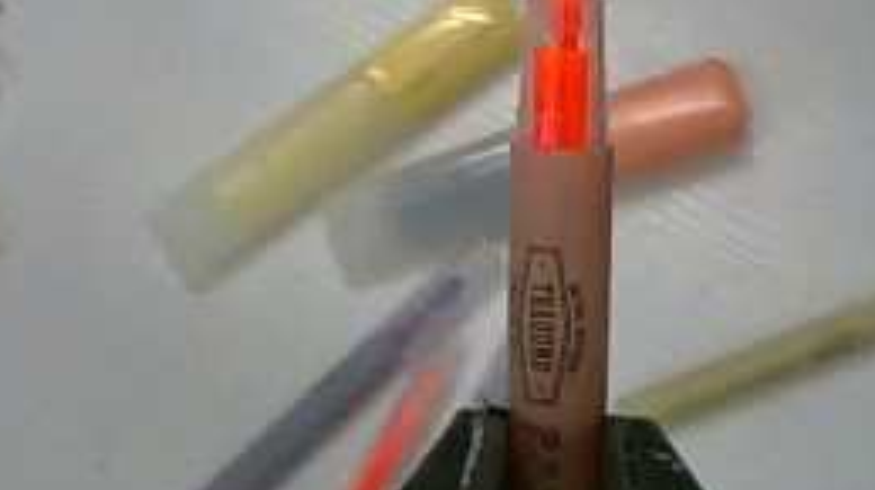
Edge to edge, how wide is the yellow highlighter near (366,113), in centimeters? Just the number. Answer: 2.4
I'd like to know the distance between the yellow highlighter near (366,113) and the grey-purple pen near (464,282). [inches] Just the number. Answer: 2.1
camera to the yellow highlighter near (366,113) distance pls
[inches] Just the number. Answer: 14.3
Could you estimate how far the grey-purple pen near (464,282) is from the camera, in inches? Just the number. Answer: 14.2
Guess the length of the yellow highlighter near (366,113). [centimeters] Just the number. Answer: 12.0
